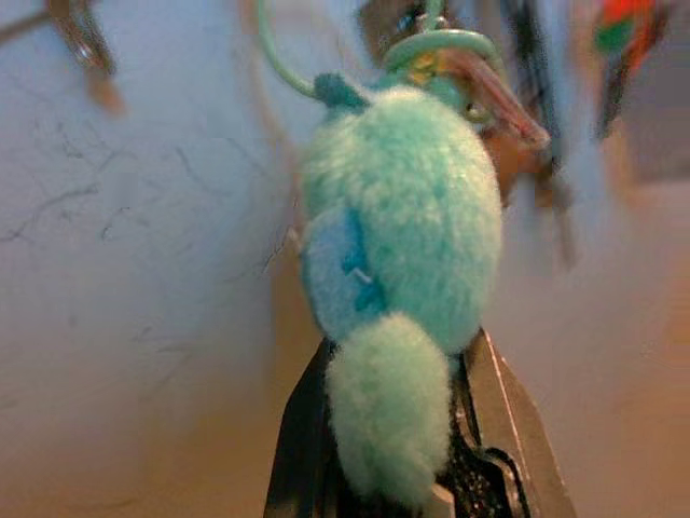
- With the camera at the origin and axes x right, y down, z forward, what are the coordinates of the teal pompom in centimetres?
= (0.5, 1.8, 6.0)
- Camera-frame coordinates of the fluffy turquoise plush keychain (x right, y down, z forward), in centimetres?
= (0.8, -0.1, 6.6)
